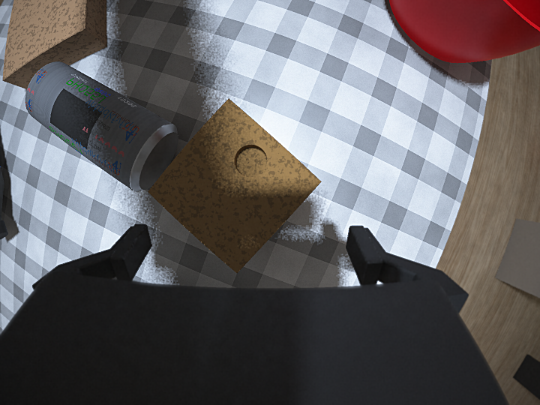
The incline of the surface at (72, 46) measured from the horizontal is 90°.
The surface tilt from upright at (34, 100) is 68°.
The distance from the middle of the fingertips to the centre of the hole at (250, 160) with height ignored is 3.7 centimetres.
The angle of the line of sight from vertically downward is 5°.
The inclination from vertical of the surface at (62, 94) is 75°.
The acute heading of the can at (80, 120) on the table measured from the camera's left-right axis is 31°.
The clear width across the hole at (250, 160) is 1.9 centimetres.
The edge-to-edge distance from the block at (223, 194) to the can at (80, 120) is 1.1 centimetres.
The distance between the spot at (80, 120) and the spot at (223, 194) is 11.0 centimetres.
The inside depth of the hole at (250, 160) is 1.1 centimetres.
